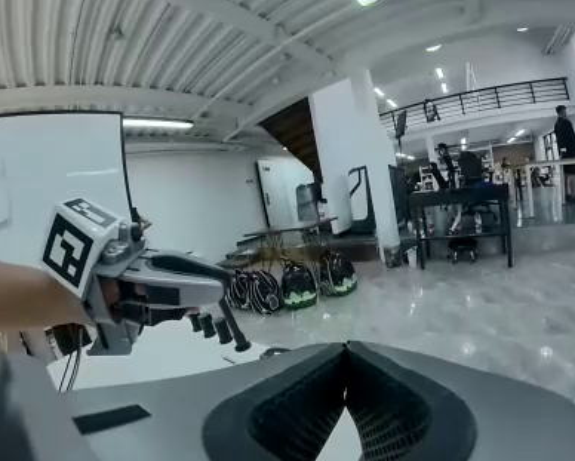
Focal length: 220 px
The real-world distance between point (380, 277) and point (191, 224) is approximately 408.9 cm.
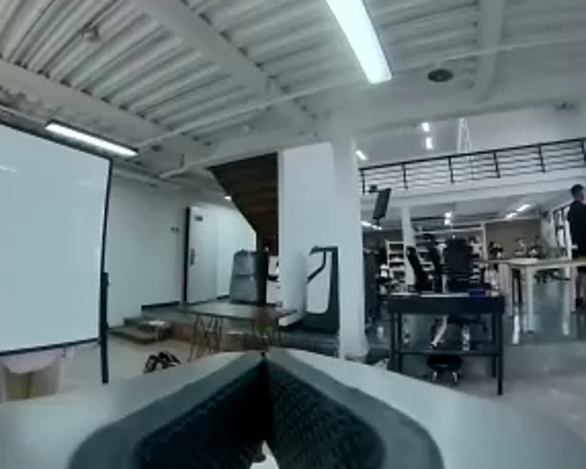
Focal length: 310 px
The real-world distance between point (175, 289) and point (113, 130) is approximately 311.6 cm.
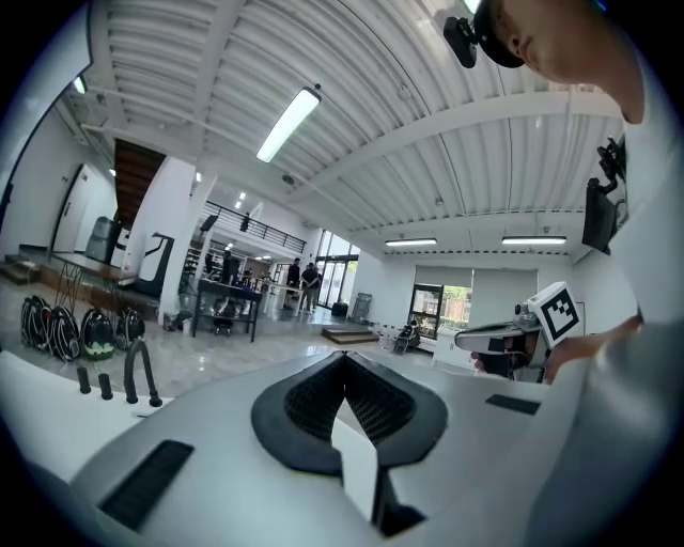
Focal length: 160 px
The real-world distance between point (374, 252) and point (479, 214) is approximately 339.0 cm.
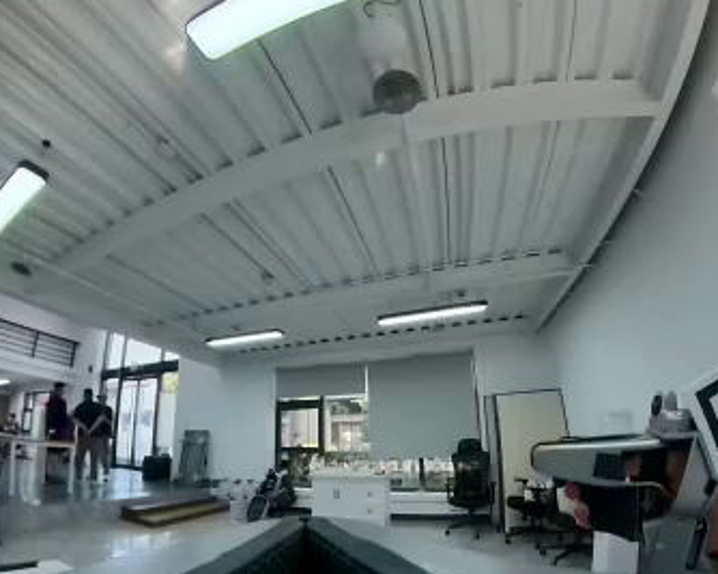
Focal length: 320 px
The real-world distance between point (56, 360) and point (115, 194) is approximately 556.5 cm.
